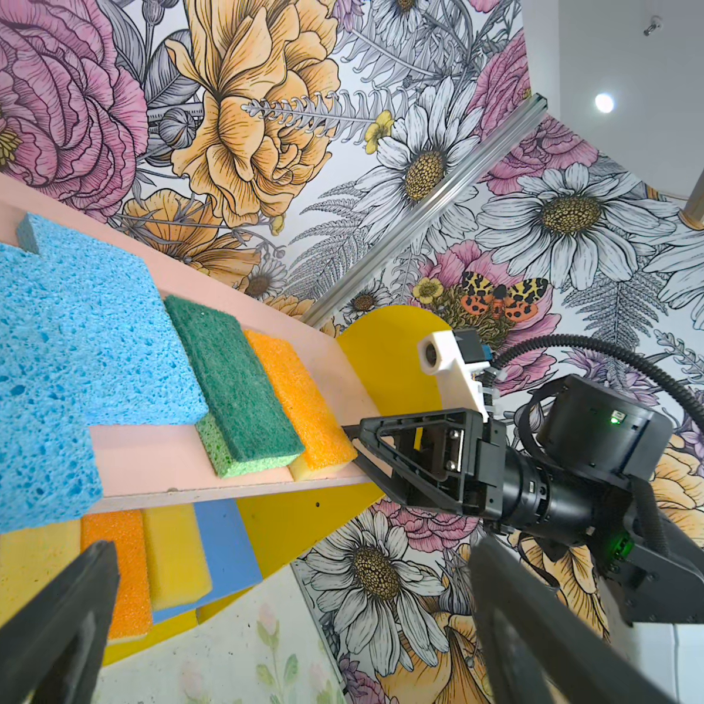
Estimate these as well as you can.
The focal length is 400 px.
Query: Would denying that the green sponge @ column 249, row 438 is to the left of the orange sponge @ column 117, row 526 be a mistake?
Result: no
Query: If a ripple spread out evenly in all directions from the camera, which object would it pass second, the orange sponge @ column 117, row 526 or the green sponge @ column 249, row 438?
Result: the orange sponge
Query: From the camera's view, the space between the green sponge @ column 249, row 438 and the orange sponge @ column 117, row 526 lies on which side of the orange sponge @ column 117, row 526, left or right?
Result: right
